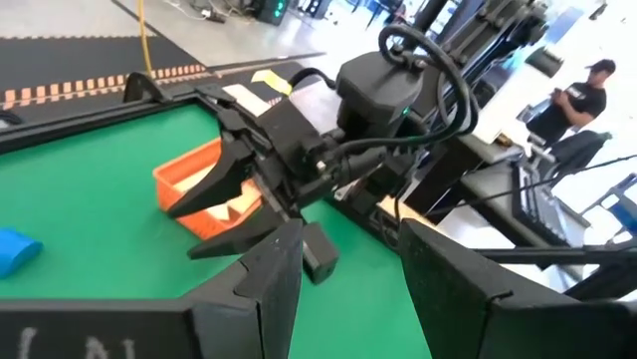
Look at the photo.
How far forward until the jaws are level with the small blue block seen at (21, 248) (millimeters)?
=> 137 mm.
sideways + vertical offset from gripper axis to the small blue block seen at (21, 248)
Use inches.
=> 10.4 in left / 3.5 in down.
